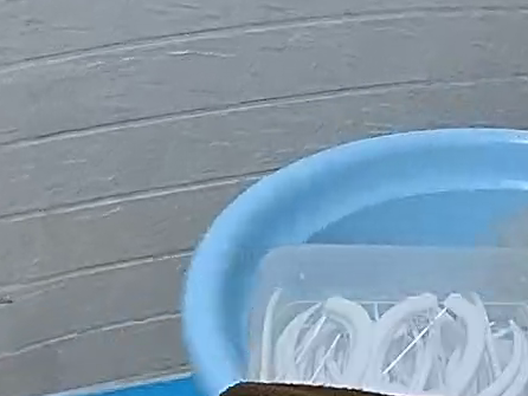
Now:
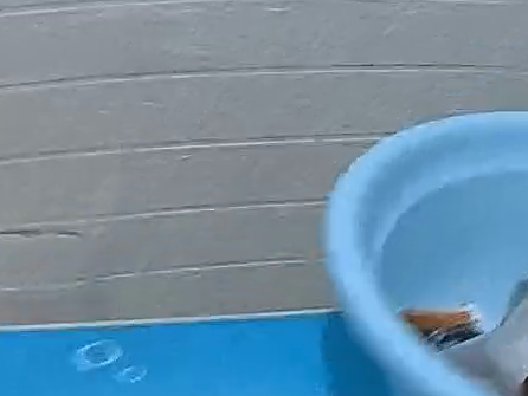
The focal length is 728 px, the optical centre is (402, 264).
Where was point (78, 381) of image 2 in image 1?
out of view
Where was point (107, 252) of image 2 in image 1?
[44, 317]
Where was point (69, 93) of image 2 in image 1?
out of view
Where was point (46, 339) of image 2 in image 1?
out of view
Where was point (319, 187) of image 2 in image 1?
hidden
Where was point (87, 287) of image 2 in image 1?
[30, 354]
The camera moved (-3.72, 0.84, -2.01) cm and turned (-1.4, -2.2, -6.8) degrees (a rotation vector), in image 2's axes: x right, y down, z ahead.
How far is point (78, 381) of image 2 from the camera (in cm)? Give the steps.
Same point in image 1: out of view, so can't triangulate
Depth by eye ≈ 30.9 cm
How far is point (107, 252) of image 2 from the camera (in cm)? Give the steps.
Same point in image 1: (44, 317)
Lens distortion: too large to triangulate
Depth by eye ≈ 73.8 cm
